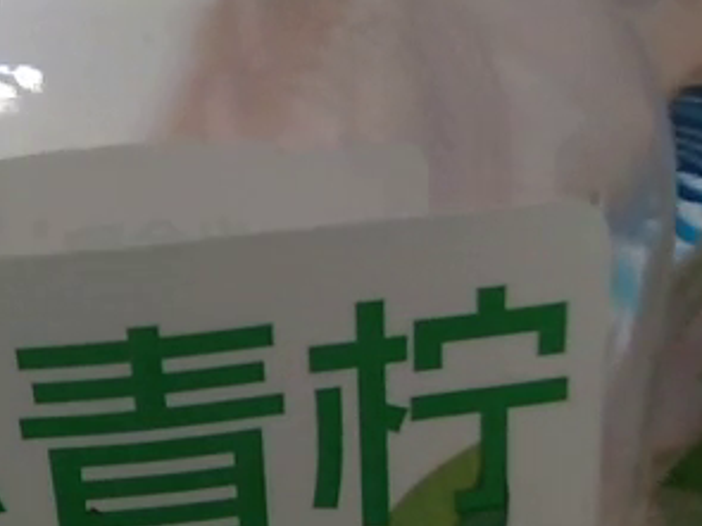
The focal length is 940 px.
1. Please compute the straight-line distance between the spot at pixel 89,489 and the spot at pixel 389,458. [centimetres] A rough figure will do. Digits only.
2
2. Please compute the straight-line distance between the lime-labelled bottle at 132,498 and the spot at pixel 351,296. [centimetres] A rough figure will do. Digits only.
2
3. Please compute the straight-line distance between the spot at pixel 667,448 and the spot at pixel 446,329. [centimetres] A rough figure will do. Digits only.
23
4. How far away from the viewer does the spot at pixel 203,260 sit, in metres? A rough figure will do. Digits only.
0.05
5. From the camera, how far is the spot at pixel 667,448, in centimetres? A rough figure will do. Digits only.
27
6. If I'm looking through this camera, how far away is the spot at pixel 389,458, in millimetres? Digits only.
59
